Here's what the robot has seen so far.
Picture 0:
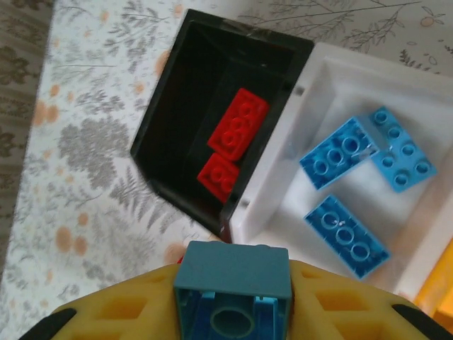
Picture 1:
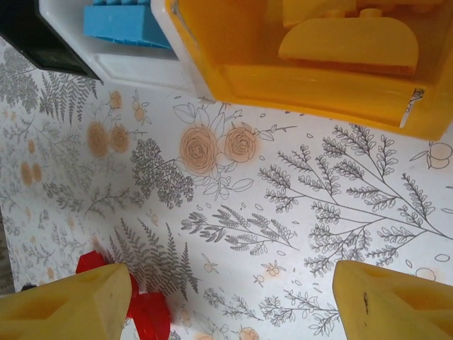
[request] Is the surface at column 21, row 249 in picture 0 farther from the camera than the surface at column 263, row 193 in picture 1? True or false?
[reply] True
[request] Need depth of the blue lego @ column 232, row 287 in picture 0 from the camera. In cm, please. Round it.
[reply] 7 cm
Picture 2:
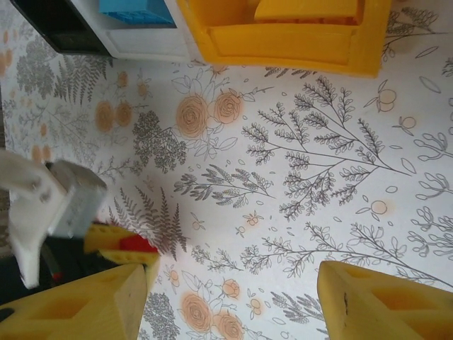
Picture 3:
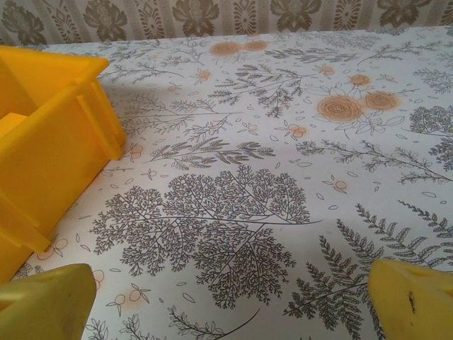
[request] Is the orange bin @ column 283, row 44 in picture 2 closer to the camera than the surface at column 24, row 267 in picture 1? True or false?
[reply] True
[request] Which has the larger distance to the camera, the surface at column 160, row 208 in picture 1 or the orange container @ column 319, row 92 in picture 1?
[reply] The surface at column 160, row 208 in picture 1
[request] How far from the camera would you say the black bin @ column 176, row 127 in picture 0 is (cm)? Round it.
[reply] 29 cm
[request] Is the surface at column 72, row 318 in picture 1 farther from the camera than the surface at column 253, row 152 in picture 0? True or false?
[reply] False
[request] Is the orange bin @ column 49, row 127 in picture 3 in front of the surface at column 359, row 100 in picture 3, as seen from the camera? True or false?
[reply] True
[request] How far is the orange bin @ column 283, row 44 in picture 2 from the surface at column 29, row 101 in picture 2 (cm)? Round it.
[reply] 48 cm
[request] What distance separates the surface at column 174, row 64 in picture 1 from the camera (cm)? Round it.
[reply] 17 cm
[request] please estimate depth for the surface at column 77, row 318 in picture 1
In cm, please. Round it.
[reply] 6 cm
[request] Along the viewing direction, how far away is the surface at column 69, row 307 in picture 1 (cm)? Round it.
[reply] 6 cm
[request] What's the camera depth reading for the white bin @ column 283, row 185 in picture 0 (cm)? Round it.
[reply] 25 cm
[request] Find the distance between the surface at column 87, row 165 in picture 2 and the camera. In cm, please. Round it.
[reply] 37 cm
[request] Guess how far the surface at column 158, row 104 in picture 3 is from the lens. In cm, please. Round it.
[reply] 30 cm
